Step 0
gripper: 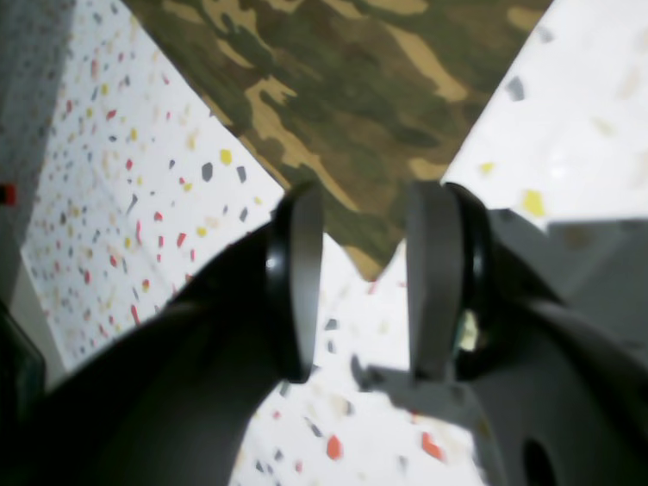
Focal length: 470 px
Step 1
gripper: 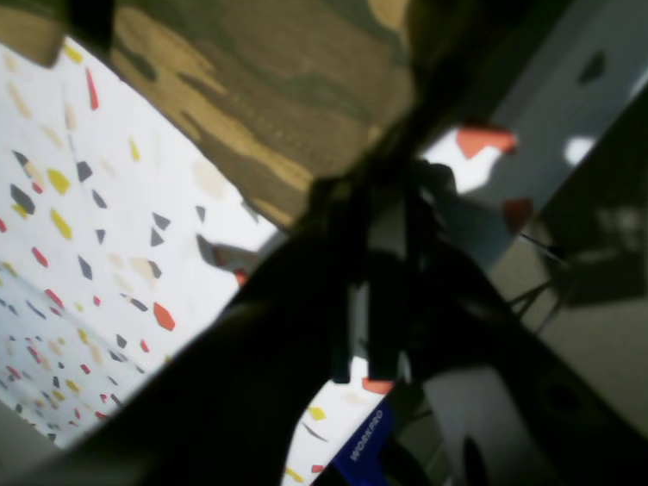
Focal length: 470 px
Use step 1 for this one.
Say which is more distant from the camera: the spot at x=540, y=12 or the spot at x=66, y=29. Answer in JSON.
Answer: {"answer": "spot at x=66, y=29"}
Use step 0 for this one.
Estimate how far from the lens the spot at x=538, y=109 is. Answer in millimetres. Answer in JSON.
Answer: {"answer_mm": 176}
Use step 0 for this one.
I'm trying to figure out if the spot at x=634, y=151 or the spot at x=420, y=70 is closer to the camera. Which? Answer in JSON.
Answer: {"answer": "spot at x=634, y=151"}
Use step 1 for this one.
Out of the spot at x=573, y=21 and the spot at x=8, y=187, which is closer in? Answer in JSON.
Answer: {"answer": "spot at x=573, y=21"}
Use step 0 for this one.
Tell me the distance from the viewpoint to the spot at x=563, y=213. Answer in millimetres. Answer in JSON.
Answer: {"answer_mm": 170}
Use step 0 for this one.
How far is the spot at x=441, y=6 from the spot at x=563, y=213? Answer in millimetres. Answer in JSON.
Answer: {"answer_mm": 106}
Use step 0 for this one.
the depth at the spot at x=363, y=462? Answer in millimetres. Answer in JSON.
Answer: {"answer_mm": 241}
